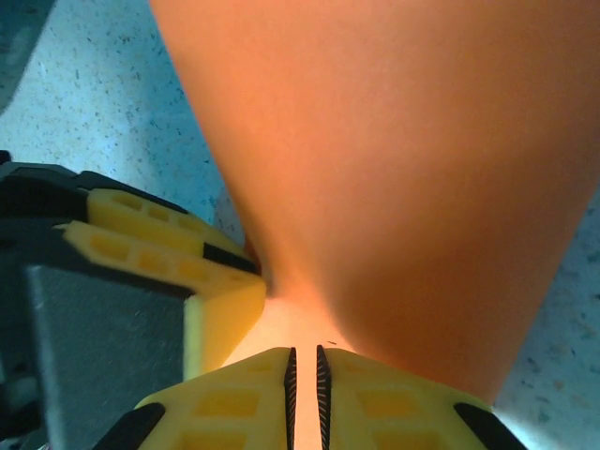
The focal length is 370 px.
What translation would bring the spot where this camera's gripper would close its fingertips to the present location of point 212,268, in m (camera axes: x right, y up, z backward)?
(-0.028, 0.023, -0.019)

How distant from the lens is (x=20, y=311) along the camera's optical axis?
8.1 cm

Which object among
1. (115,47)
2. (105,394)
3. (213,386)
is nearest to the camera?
(213,386)

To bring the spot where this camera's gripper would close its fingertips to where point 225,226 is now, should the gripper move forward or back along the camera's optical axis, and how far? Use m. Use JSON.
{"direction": "forward", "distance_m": 0.052}

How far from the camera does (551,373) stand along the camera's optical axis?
0.260 feet

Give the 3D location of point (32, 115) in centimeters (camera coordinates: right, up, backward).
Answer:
(-20.6, 8.6, -27.8)

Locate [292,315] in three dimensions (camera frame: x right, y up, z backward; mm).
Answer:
(-3, -29, -124)

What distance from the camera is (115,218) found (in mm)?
119

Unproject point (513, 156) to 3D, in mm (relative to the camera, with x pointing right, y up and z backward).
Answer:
(37, 13, -64)

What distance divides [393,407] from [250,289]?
0.060m

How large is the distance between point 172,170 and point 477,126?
132 millimetres

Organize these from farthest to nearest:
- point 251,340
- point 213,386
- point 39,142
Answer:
point 39,142
point 251,340
point 213,386

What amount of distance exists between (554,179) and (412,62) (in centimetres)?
3.3

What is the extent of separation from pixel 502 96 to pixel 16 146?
1.292 feet

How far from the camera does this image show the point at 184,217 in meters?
0.140

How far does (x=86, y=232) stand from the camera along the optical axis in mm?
95

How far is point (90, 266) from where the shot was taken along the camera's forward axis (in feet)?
0.272

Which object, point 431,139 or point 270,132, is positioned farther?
point 270,132

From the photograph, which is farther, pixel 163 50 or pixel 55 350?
pixel 163 50

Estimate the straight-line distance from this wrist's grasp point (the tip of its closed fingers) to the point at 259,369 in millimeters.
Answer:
21

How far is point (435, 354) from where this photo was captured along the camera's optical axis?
85 millimetres

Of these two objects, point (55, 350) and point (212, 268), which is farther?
point (212, 268)

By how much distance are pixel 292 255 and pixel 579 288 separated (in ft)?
0.232

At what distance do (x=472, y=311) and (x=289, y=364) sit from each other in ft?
0.134

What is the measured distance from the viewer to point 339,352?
85 millimetres

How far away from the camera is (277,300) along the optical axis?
0.430ft

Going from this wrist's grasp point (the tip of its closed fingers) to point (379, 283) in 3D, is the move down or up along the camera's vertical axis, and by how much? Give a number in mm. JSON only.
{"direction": "up", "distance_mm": 21}
